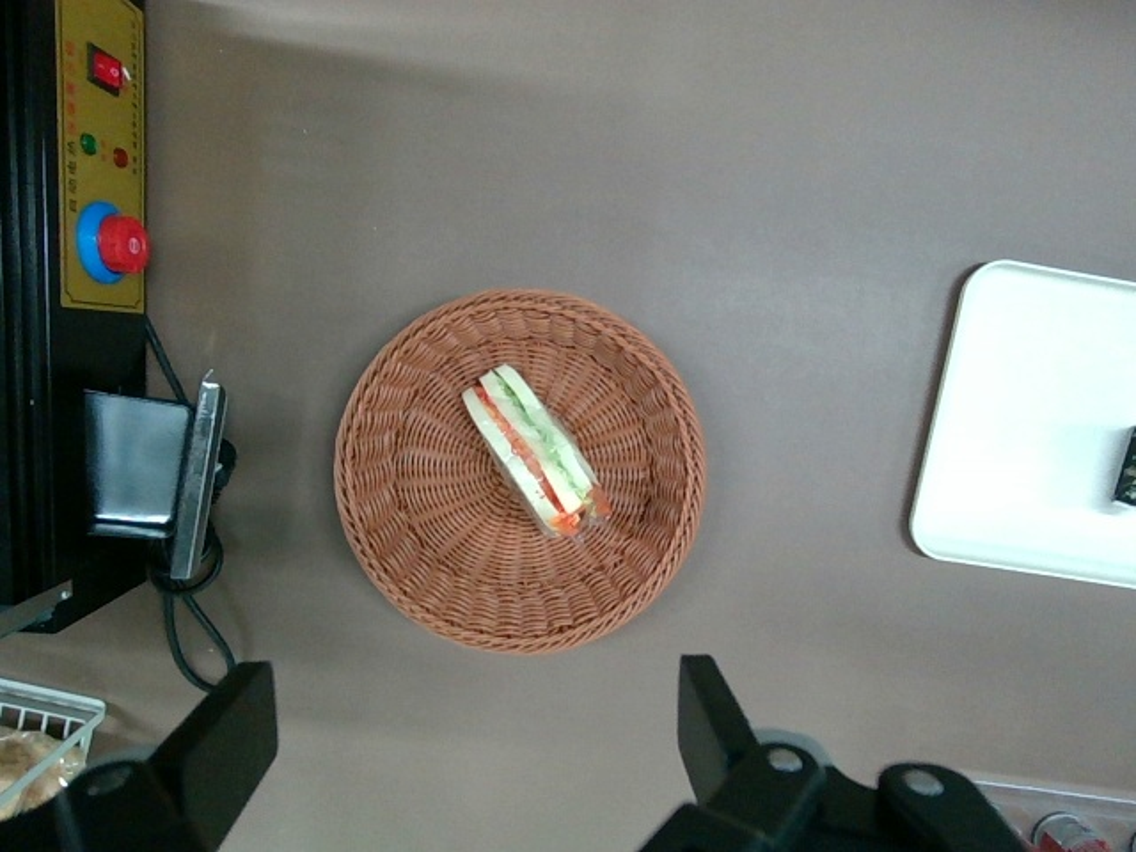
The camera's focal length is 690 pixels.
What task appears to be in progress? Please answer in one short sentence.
The robot appears to be handling food items, possibly picking up or having just placed a sandwich in a wicker basket.

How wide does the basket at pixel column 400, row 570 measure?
Just about 29 centimeters.

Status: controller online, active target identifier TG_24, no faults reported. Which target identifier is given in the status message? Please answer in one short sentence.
The target identifier given is TG_24.

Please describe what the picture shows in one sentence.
The picture shows a grey surface with a wrapped sandwich in a round brown wicker basket, a white tray on the right, a black machine with a gold control panel on the left, and black gripper parts along the bottom edge.

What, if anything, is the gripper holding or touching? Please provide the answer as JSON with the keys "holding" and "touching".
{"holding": null, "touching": null}

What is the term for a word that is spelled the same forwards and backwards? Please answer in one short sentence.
Such a word is called a palindrome.

